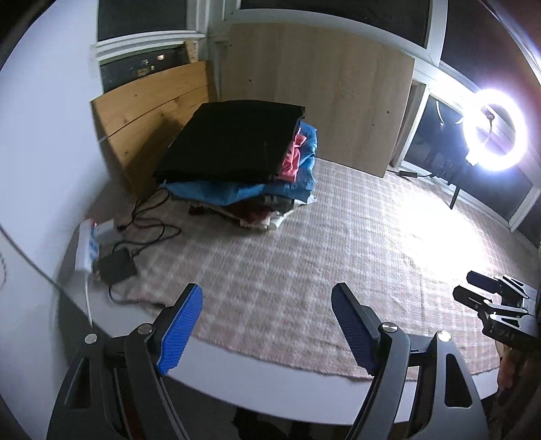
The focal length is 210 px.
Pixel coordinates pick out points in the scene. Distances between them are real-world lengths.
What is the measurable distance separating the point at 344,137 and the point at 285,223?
0.351m

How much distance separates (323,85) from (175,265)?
1.900ft

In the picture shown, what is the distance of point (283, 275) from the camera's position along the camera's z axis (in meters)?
0.342

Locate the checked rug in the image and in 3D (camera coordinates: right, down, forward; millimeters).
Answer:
[321,243], at (101, 29, 390)

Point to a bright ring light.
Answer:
(493, 130)

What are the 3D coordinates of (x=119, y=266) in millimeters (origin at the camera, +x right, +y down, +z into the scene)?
(-268, 67, 296)

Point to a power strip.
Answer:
(86,247)

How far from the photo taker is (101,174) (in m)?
0.331

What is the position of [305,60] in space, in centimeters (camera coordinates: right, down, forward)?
(10.2, -46.9, 43.2)

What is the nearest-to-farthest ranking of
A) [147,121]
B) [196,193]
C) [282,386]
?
[282,386], [196,193], [147,121]

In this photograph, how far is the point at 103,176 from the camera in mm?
340

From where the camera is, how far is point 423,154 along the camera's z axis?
60.9 cm

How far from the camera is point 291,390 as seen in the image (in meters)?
0.226

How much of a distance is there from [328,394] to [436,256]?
1.352ft

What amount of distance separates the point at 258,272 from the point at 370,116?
523 mm

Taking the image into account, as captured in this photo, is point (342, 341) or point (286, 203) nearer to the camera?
point (342, 341)

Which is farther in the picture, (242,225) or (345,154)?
(345,154)

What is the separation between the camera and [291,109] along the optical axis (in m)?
0.357

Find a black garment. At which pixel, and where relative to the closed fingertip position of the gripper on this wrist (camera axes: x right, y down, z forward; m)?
(233, 138), offset (-0.057, -0.180, 0.180)

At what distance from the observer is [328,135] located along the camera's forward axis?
56.1 cm

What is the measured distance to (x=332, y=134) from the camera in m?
0.555
